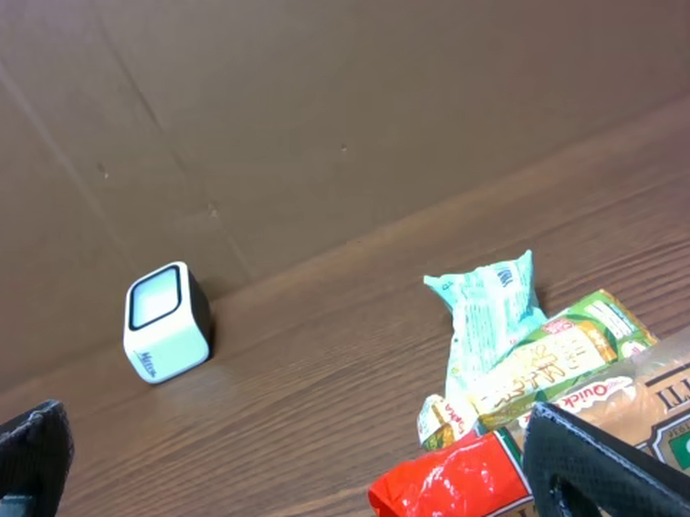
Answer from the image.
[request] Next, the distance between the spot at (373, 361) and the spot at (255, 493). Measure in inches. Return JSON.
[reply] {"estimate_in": 5.7}
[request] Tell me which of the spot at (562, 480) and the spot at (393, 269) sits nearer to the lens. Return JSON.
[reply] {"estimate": "spot at (562, 480)"}
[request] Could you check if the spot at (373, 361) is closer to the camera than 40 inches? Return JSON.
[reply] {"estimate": true}
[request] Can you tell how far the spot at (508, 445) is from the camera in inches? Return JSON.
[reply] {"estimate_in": 8.0}
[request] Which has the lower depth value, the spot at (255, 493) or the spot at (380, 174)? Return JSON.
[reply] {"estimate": "spot at (255, 493)"}
